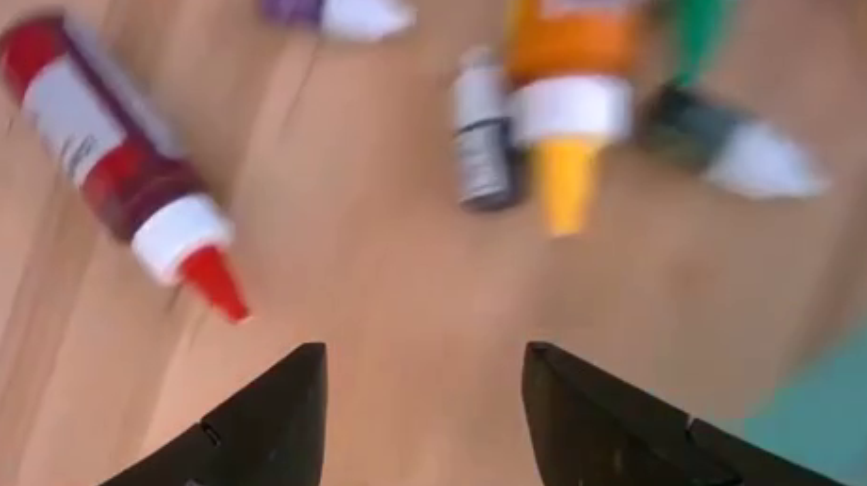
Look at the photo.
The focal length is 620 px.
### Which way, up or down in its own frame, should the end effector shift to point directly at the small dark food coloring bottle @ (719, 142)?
up

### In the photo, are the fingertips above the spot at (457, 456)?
yes

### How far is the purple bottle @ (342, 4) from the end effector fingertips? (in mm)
132 mm

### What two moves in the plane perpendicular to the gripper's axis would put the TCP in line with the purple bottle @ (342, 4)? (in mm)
23 mm left, 68 mm up

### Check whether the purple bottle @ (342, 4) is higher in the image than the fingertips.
yes

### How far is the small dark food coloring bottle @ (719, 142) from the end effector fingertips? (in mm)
110 mm

